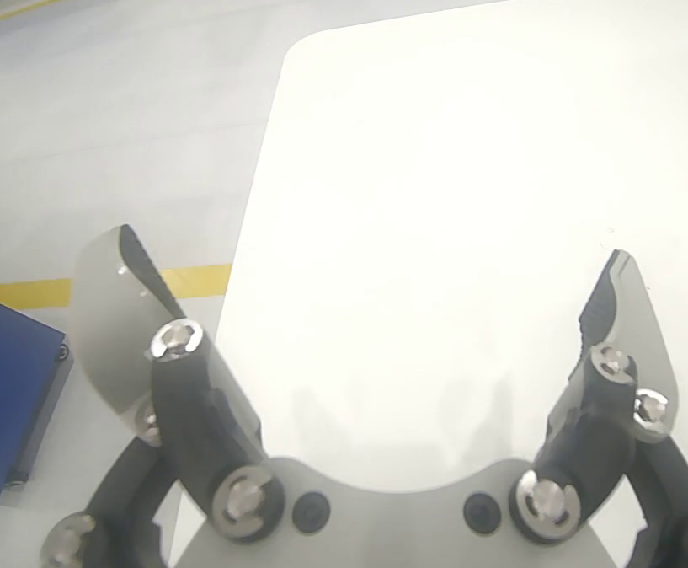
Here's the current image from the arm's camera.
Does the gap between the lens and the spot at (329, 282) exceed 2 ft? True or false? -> False.
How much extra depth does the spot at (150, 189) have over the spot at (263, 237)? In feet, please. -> 4.0
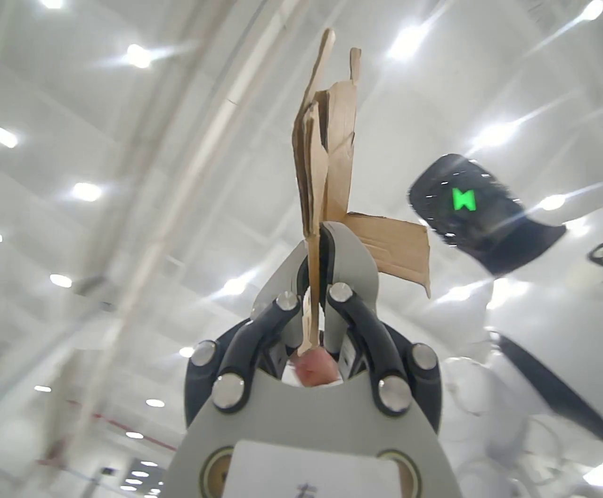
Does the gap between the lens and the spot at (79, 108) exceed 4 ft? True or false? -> True.
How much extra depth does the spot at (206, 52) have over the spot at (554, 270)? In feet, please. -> 8.9
